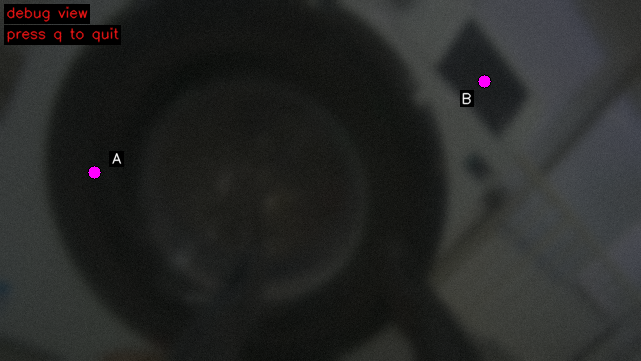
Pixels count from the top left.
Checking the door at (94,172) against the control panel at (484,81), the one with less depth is the door.
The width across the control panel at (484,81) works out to 84 mm.
